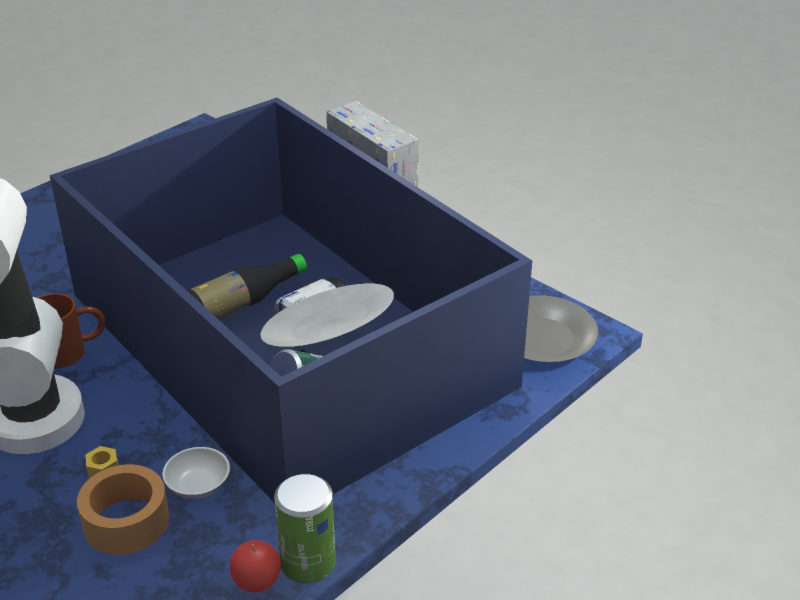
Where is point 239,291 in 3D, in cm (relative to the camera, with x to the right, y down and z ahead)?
(-24.3, -1.3, 172.9)

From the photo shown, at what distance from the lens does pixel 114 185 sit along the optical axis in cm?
173.8

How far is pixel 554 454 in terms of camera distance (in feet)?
8.929

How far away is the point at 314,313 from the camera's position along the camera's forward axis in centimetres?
163.5

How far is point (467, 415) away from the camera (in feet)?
5.169

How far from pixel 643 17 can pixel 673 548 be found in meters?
2.915

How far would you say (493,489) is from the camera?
2630 mm

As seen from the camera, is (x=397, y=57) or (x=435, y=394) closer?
(x=435, y=394)

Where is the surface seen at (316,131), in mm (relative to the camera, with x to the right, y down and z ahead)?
(-131, -264, 1790)

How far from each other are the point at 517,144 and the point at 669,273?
85.2 cm

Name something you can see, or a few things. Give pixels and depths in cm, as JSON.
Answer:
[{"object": "bowl", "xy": [196, 472], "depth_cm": 148.8}, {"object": "nut", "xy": [100, 457], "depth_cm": 150.2}]

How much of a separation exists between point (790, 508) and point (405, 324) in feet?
5.070

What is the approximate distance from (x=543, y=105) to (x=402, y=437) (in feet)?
9.350

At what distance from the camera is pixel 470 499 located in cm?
260.5

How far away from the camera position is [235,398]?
1.419 metres

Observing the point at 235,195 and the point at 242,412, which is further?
the point at 235,195

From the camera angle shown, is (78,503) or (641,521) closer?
(78,503)

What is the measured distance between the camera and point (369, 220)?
176.5 cm
